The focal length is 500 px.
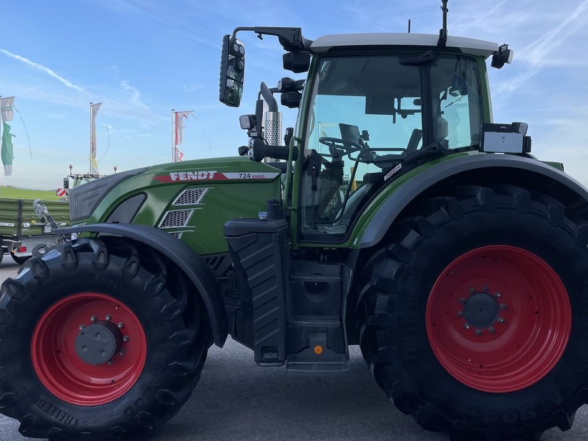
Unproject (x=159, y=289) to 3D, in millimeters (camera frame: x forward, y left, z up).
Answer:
(2773, 732, -375)

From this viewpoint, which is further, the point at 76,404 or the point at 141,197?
the point at 141,197

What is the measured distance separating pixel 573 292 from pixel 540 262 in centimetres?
24

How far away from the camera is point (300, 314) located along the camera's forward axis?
3.06 meters

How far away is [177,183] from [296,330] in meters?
1.27

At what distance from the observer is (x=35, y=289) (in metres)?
2.79

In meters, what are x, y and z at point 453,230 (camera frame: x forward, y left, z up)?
(2.71, -0.87, -0.05)

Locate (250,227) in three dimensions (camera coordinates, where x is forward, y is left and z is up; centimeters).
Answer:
(293, 25, -4)

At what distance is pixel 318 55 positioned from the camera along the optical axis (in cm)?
316

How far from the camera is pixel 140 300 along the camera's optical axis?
109 inches

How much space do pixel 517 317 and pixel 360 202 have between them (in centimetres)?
116

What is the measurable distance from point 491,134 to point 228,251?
181 cm

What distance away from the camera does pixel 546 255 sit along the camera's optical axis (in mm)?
2732

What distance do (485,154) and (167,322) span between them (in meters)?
2.03

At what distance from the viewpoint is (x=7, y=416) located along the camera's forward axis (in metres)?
2.99

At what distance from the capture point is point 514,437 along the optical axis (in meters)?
2.75

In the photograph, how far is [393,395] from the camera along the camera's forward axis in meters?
2.70

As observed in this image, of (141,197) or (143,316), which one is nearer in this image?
(143,316)

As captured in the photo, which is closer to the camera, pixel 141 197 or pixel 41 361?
pixel 41 361

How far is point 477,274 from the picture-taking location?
116 inches

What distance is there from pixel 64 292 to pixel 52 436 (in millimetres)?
764
